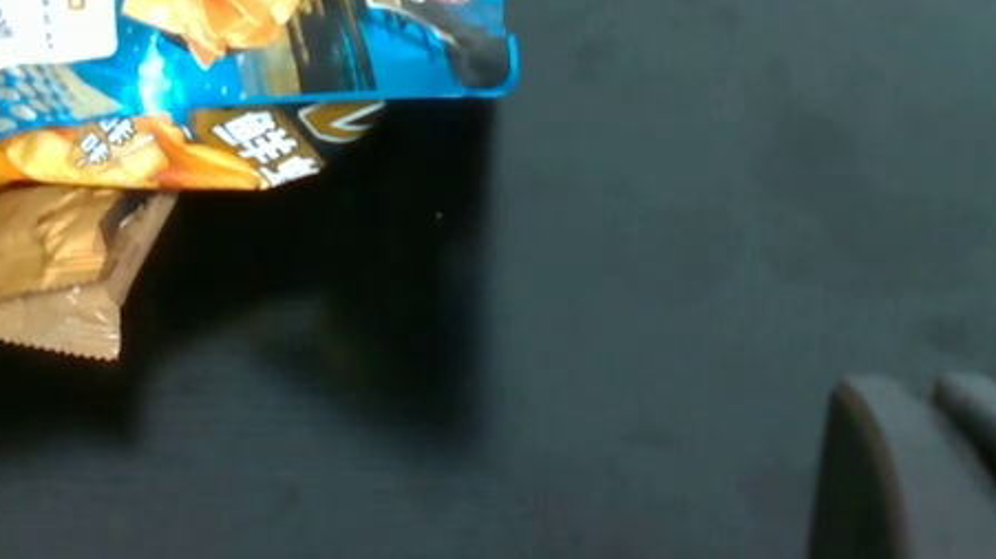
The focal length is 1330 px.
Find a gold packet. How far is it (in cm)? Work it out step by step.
Location: (45, 261)
Opposite edges: (20, 343), (53, 185)
Apparent size = √((53 − 20)² + (343 − 185)²) = 161 px
Physical size ≈ 4.4 cm
Depth = focal length × physical size ÷ apparent size = 1330 × 4.4 ÷ 161 = 36.3 cm
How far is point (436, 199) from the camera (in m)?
0.41
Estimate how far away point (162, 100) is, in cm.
37.3
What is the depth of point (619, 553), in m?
0.32
